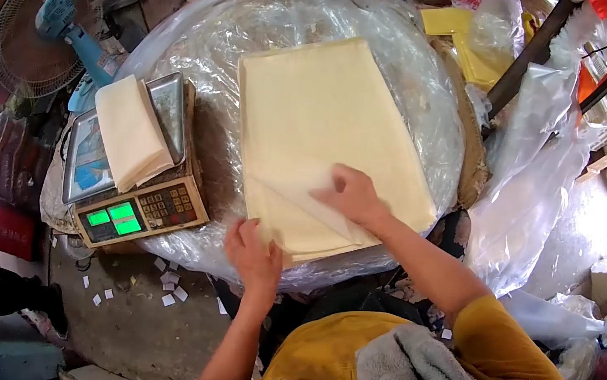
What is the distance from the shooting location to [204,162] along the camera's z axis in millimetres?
517

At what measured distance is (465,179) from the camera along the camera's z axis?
1.566 ft

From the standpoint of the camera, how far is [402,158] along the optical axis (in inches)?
18.22

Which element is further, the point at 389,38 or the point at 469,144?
the point at 389,38

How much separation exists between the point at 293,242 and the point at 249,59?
17.31 inches

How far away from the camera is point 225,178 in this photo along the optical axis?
0.505 m

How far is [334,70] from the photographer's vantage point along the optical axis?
1.784ft

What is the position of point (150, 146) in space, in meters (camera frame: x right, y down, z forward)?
(-0.247, -0.066, 0.349)

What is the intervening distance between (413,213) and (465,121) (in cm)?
24.9

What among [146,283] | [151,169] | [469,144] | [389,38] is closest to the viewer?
[151,169]

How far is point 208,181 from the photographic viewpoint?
1.655ft

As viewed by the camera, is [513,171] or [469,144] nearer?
[513,171]

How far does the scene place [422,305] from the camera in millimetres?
468

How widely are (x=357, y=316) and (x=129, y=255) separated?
932mm

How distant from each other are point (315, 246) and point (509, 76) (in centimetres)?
53.4

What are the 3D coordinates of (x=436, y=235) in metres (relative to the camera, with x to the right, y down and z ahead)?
(0.306, 0.109, 0.523)

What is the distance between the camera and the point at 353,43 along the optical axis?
56.5 cm

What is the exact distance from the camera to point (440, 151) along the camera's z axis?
0.491m

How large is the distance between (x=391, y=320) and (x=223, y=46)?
760 mm

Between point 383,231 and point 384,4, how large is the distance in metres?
0.682

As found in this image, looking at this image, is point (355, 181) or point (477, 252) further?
point (477, 252)

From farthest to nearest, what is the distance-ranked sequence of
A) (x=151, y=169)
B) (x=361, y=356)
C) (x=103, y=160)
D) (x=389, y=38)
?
(x=389, y=38) > (x=103, y=160) > (x=151, y=169) > (x=361, y=356)

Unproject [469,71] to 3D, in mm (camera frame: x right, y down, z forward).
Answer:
(400, -282, 468)
